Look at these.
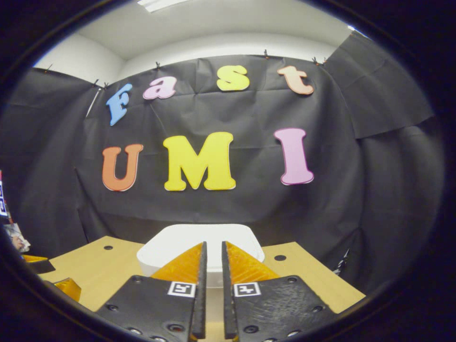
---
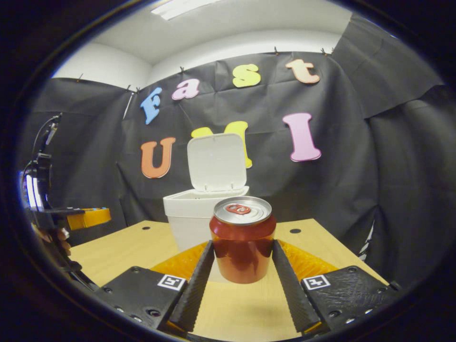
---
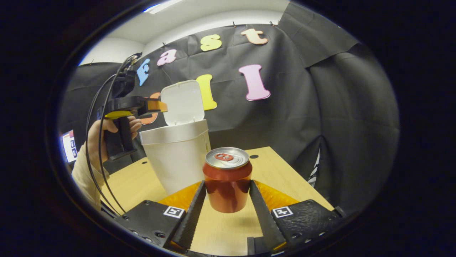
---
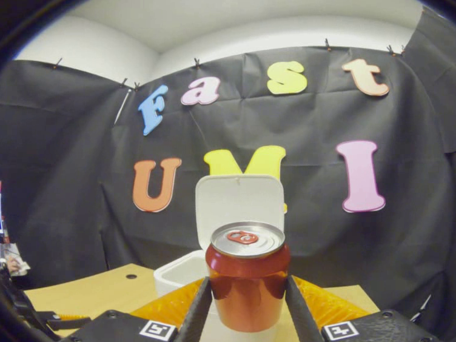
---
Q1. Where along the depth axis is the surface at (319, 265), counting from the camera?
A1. I'd say 59.0 cm.

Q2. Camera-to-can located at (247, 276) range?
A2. Its depth is about 9.7 cm.

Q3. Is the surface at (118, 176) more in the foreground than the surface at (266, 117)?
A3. no

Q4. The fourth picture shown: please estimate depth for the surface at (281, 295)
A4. Close to 10.9 cm.

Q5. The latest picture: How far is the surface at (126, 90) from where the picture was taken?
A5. Approximately 130.7 cm.

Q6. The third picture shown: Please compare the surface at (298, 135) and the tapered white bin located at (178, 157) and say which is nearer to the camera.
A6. The tapered white bin located at (178, 157) is closer to the camera.

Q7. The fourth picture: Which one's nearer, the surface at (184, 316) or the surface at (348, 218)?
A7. That would be the surface at (184, 316).

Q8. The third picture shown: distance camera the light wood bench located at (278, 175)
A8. Close to 42.2 cm.

